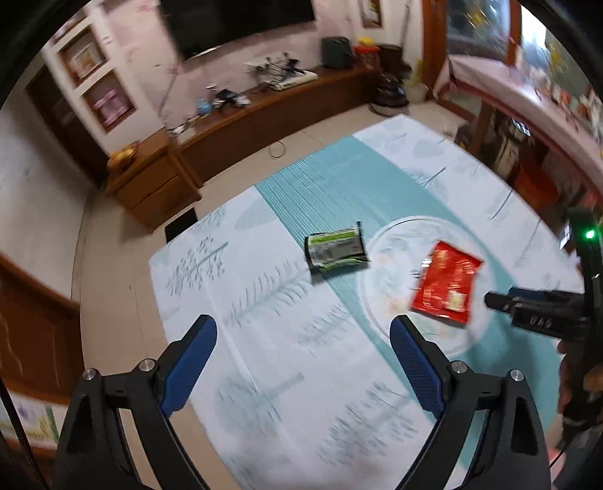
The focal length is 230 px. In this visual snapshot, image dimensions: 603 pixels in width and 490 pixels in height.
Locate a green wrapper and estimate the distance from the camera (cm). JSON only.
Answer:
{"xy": [335, 248], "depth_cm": 29.9}

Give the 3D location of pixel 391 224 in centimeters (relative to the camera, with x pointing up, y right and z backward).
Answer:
(4.5, 13.3, -31.9)

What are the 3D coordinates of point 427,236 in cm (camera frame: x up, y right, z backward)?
(2.7, 18.3, -29.8)

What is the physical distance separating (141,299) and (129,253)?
44.8 centimetres

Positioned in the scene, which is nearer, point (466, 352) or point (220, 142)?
point (466, 352)

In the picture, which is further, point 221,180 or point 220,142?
point 221,180

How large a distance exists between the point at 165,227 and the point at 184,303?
1313 millimetres

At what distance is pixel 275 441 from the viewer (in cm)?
21.0

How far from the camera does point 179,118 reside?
132.2cm

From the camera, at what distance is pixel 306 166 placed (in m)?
0.41

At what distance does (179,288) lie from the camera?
33.3 centimetres

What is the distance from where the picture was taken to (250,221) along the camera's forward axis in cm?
36.8

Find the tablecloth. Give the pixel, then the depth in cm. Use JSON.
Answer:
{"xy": [271, 339], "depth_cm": 27.4}

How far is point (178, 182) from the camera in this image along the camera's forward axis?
48.98 inches

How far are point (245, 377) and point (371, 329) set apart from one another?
16.5cm

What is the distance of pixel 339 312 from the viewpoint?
10.85 inches

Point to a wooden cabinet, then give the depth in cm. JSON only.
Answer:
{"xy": [154, 181], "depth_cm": 113.1}

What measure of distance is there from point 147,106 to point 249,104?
706 mm

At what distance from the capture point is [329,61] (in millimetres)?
1375

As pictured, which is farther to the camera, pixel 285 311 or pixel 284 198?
pixel 284 198
